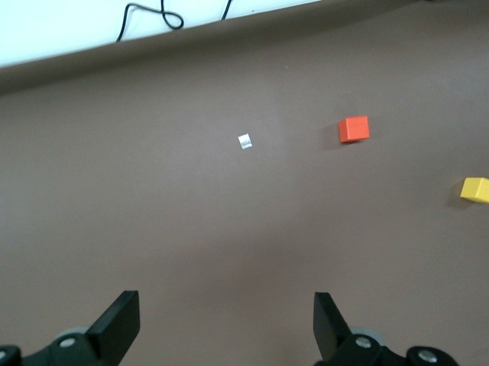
- Please tell me the depth of the yellow block located at (476, 187) as seen from the camera. No need to be exact. Write numbers in words.
- six hundred eighty-one millimetres
- I'm curious how wide the red block located at (354, 127) is. No need to be exact. Write numbers in words.
- sixty-one millimetres
- What's the depth of the red block located at (354, 127) in this frame? No need to be exact. Write numbers in words.
- six hundred forty-nine millimetres
